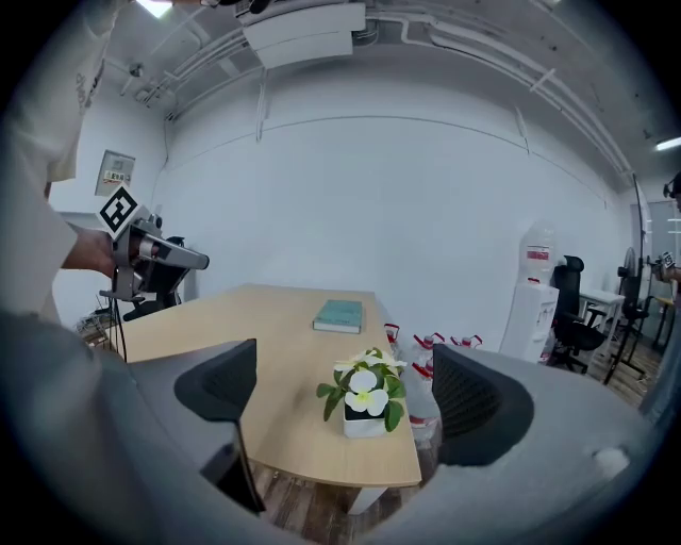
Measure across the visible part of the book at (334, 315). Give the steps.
Real size ≈ 16.8 cm
Edges: (317, 314), (361, 318)
Apparent size = √((361 − 317)² + (318 − 314)²) = 44 px
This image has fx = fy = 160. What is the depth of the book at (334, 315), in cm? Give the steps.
Depth = focal length × real size ÷ apparent size = 160 × 16.8 ÷ 44 = 61.1 cm
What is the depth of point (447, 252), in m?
1.006
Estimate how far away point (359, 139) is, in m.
1.002
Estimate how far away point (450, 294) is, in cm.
103.1
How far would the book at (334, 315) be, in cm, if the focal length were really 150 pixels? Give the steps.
Depth = focal length × real size ÷ apparent size = 150 × 16.8 ÷ 44 = 57.3 cm
